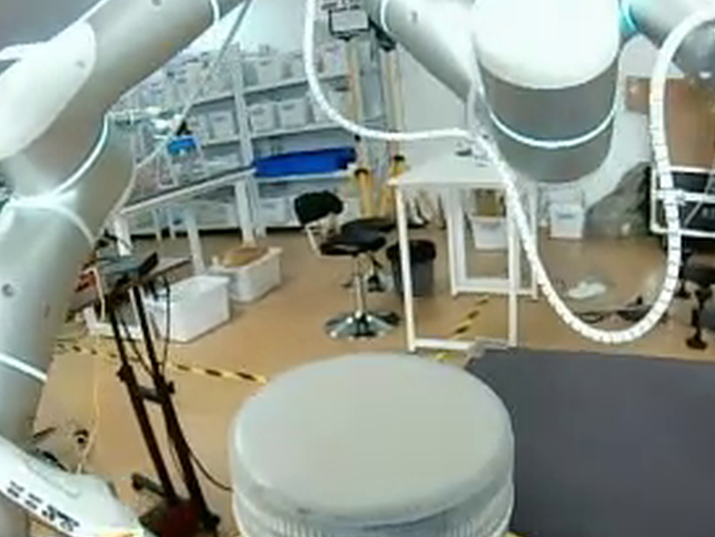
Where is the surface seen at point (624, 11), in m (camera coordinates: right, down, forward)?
(0.171, -0.178, 0.308)

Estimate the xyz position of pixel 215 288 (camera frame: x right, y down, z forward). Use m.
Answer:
(-0.753, 0.092, 2.865)

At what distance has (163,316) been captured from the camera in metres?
2.796

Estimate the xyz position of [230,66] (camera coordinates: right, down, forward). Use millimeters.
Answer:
(-1144, -1830, 4649)

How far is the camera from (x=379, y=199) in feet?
13.065

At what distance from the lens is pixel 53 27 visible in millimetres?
4672

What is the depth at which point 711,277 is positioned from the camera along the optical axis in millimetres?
2372

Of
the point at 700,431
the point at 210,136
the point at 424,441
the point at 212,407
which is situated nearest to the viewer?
the point at 424,441

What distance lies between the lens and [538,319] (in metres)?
2.573

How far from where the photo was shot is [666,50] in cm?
27.3

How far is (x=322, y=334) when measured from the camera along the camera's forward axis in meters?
2.615

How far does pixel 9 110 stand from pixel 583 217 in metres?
3.949

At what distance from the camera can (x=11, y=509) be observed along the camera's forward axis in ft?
1.174

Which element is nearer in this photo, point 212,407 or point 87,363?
point 212,407

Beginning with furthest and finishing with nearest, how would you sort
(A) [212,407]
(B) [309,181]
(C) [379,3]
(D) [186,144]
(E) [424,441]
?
1. (B) [309,181]
2. (D) [186,144]
3. (A) [212,407]
4. (C) [379,3]
5. (E) [424,441]

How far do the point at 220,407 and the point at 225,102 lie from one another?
11.498 ft

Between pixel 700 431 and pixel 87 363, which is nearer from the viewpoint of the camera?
pixel 700 431

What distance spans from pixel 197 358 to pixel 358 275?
0.919 meters

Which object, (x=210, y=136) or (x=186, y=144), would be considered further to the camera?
(x=210, y=136)

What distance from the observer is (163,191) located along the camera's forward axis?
289.6 centimetres

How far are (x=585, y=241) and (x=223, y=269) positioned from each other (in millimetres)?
2439

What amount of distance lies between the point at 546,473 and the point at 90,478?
0.355 m
